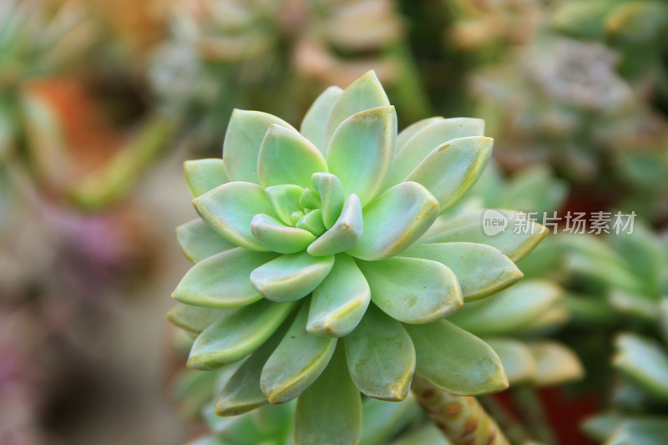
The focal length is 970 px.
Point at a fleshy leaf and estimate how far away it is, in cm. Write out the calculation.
Location: (471, 266)
Edges: (409, 247), (518, 280)
Apparent span = sqrt((518 - 409)^2 + (280 - 247)^2) = 114 px
Real span: about 2.8 cm
Depth = focal length * real span / apparent span = 970 * 2.8 / 114 = 23.8 cm
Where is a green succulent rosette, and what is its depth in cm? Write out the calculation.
Location: (339, 259)
Edges: (229, 412), (449, 118)
Apparent span = sqrt((449 - 229)^2 + (412 - 118)^2) = 367 px
Real span: about 9.4 cm
Depth = focal length * real span / apparent span = 970 * 9.4 / 367 = 24.8 cm
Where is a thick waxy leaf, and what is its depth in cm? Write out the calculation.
Location: (479, 236)
Edges: (431, 228), (544, 236)
Apparent span = sqrt((544 - 431)^2 + (236 - 228)^2) = 113 px
Real span: about 3.0 cm
Depth = focal length * real span / apparent span = 970 * 3.0 / 113 = 25.8 cm
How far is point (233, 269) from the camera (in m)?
0.255
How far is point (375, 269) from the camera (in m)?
0.253
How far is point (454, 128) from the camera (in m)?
0.257
